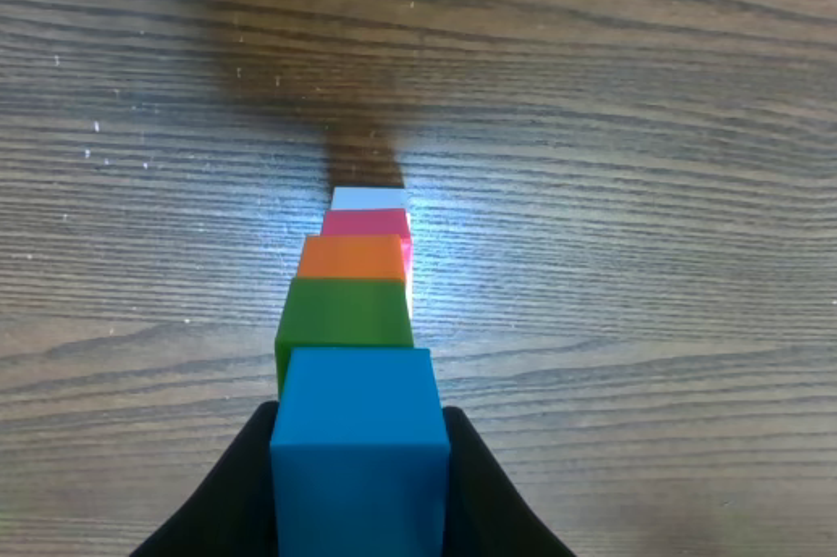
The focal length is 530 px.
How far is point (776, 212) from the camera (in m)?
0.20
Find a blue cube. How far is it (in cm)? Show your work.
Position in the image: (359, 436)
Edges: (270, 452), (448, 452)
Apparent size = 448 - 270 = 178 px
Actual size ≈ 2.5 cm
Depth = focal length · actual size / apparent size = 530 · 2.5 / 178 = 7.4 cm
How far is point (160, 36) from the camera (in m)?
0.17
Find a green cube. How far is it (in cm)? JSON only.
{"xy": [341, 314], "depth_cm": 10.4}
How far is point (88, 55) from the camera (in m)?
0.17
